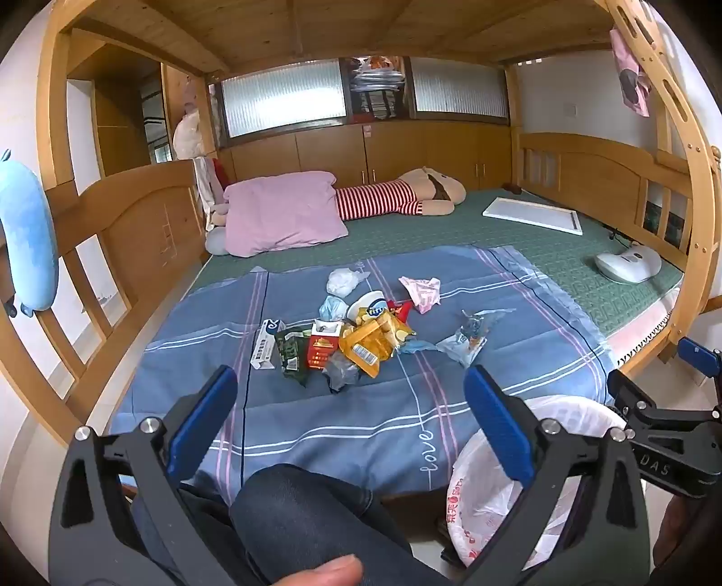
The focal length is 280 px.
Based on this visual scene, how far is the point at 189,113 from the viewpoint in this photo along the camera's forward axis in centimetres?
121.9

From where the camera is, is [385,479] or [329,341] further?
[329,341]

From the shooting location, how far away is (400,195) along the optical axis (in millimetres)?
1275

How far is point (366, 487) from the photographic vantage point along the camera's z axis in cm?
31.7

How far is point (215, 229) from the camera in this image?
3.777ft

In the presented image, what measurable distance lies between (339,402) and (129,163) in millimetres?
2990

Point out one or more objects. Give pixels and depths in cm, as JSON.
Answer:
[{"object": "blue sheet", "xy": [343, 419], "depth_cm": 38.9}, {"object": "green woven mat", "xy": [564, 262], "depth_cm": 72.2}, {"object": "soft pink pillow", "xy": [280, 212], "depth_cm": 109.1}, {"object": "plush doll", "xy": [406, 199], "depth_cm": 127.1}, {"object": "flat white board", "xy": [533, 214], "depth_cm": 112.5}, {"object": "wooden bunk bed", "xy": [136, 212], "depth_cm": 64.5}]

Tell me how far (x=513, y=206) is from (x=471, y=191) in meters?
0.40

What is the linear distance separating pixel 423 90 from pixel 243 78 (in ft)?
3.66

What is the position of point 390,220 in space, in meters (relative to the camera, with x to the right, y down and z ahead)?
(0.183, -0.319, 1.235)

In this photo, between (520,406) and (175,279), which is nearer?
(520,406)

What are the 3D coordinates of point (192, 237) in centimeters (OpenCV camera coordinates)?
(-67.5, -22.6, 104.2)

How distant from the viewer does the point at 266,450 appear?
1.157 ft

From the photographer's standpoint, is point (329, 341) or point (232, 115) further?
point (232, 115)

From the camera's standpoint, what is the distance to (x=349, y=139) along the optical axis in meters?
1.45

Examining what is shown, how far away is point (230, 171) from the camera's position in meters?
1.43

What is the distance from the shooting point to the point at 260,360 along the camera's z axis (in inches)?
20.12

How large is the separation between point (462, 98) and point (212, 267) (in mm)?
1794
